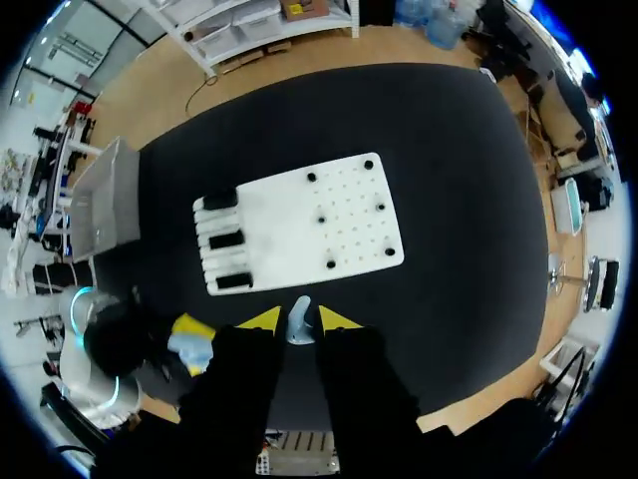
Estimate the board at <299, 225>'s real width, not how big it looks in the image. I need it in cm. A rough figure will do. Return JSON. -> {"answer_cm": 16}
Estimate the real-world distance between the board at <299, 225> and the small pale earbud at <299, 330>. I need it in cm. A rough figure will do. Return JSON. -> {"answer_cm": 20}
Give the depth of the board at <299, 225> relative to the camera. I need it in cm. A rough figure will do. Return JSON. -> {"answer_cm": 28}
